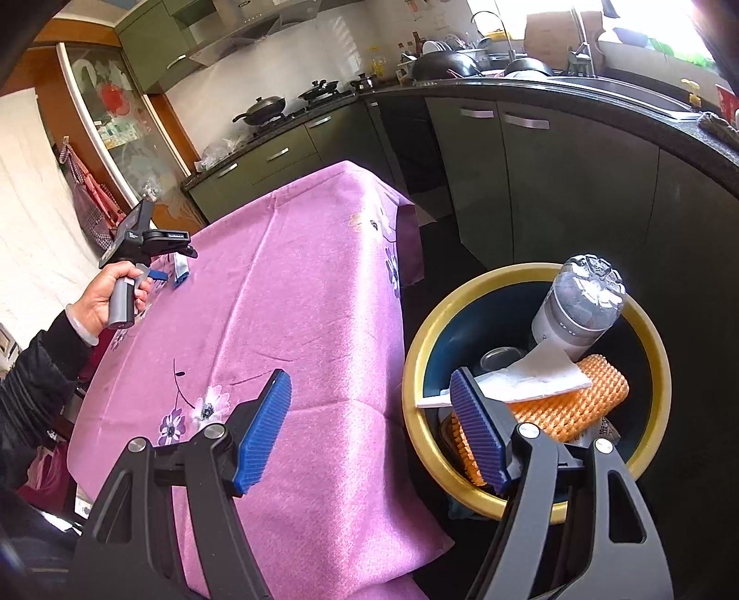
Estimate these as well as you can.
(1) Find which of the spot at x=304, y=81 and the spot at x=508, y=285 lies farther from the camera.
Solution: The spot at x=304, y=81 is deeper.
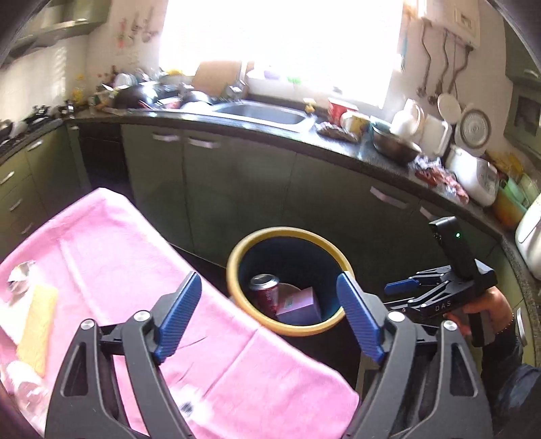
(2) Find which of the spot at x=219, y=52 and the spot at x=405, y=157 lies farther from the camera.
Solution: The spot at x=219, y=52 is deeper.
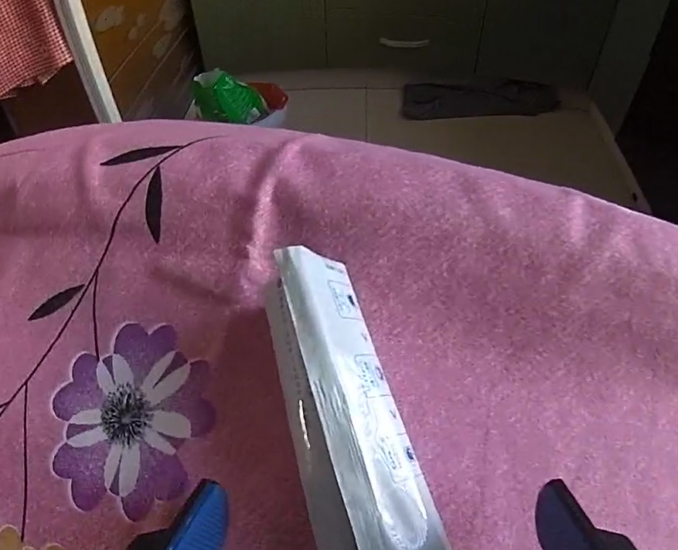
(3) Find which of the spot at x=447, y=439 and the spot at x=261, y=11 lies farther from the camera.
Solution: The spot at x=261, y=11 is deeper.
